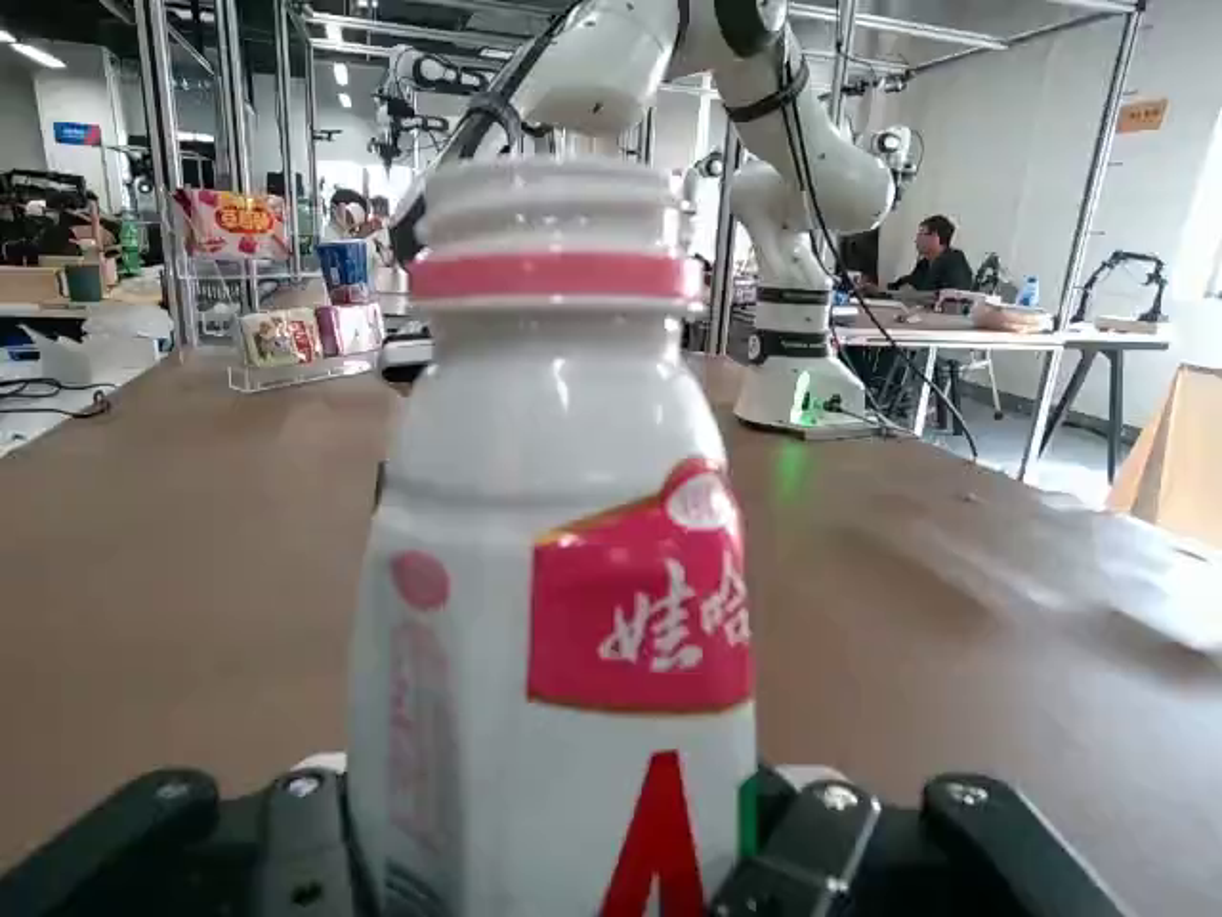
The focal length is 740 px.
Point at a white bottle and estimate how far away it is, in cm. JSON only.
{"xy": [554, 711], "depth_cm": 8.4}
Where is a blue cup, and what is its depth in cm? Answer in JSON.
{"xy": [346, 258], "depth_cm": 130.3}
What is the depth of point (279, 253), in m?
1.229
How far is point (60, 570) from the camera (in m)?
0.562
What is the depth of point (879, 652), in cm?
51.5
